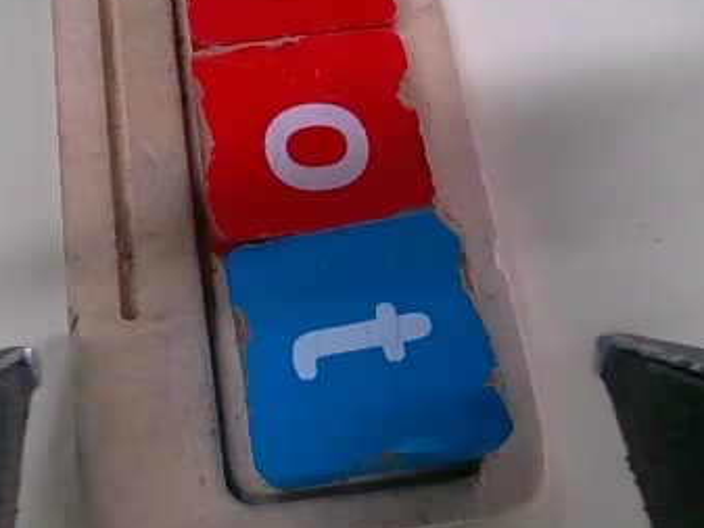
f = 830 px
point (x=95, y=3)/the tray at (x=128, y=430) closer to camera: tray at (x=128, y=430)
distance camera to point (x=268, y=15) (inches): 4.7
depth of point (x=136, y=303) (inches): 4.2
